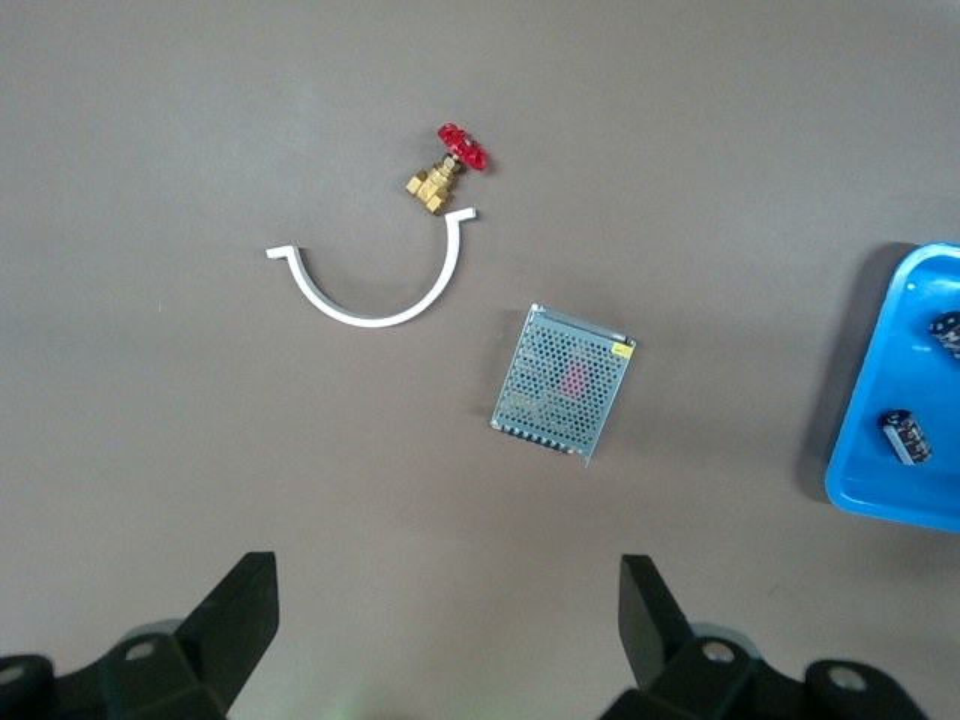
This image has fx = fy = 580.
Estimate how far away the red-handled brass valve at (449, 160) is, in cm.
51.4
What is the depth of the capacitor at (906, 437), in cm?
54.1
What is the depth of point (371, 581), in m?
0.637
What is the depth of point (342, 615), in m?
0.648
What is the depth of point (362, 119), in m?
0.534
